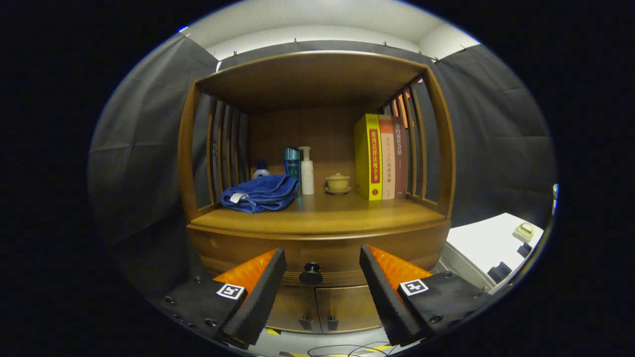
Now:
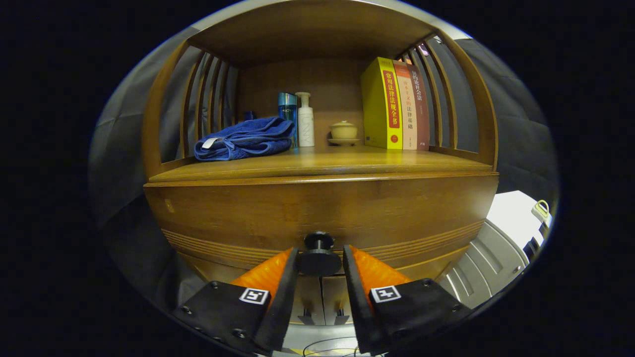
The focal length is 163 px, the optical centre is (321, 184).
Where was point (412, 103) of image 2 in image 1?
[392, 159]
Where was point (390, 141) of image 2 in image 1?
[371, 194]
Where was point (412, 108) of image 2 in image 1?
[392, 163]
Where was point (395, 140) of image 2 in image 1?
[375, 193]
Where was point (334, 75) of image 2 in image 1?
[330, 126]
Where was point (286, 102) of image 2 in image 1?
[291, 157]
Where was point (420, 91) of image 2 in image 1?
[400, 145]
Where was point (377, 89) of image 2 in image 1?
[364, 147]
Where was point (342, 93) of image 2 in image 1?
[337, 145]
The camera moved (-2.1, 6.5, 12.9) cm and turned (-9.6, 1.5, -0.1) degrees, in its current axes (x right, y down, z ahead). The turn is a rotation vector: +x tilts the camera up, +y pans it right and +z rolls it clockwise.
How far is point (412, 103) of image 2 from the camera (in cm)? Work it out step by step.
In image 1: (392, 159)
Lens distortion: too large to triangulate
Depth ≈ 30.5 cm
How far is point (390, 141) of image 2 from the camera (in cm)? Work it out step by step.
In image 1: (371, 194)
Lens distortion: too large to triangulate
Depth ≈ 33.5 cm
